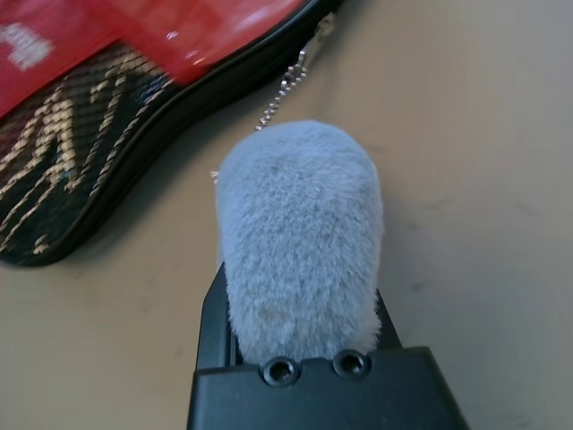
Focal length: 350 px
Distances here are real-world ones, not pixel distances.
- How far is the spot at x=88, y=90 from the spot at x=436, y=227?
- Just about 19.6 centimeters.
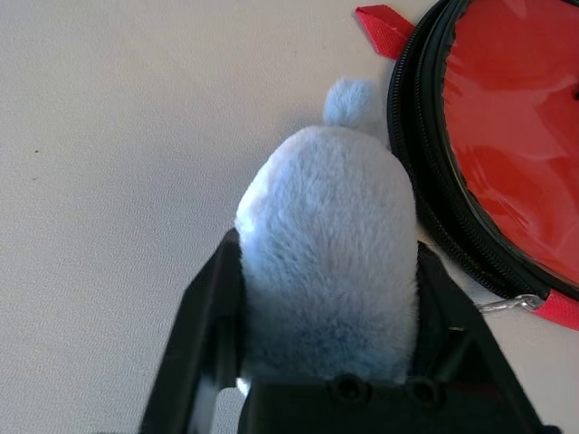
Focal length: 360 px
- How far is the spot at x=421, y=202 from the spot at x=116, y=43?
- Just about 16.2 centimeters.
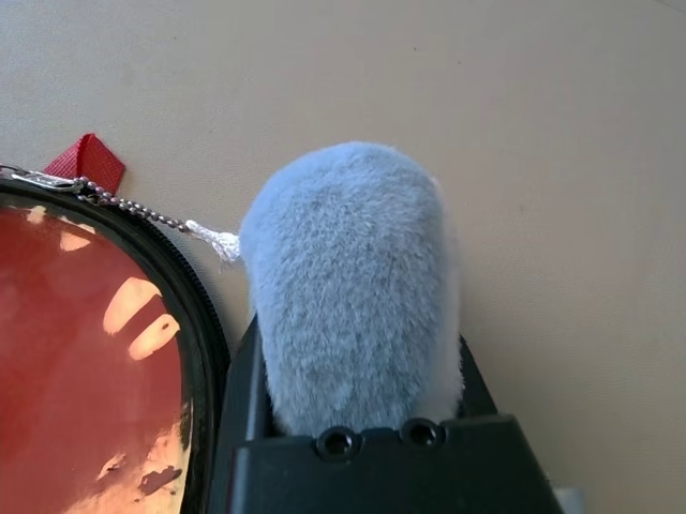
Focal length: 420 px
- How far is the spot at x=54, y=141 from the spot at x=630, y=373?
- Just about 26.1 centimeters.
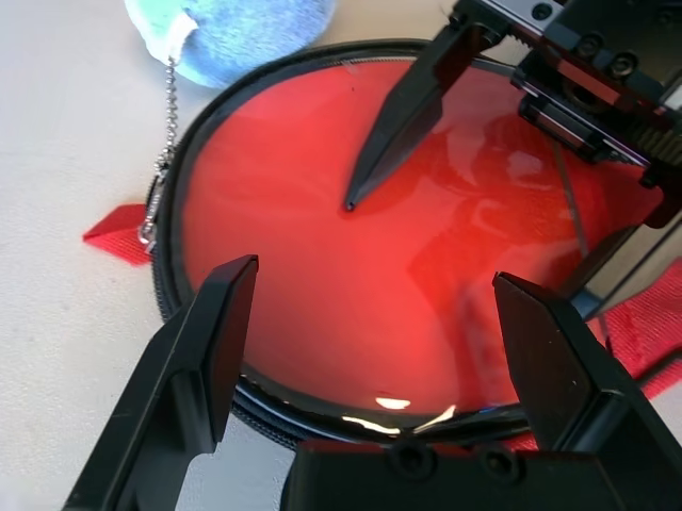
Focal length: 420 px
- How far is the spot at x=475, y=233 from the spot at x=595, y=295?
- Just about 4.7 centimeters.
